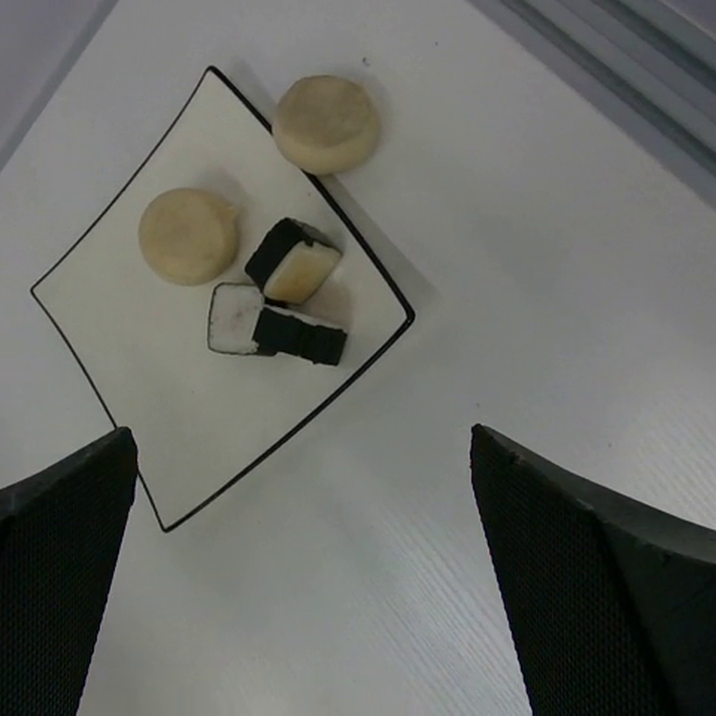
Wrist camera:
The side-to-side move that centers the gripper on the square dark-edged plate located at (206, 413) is 0.064 m left.
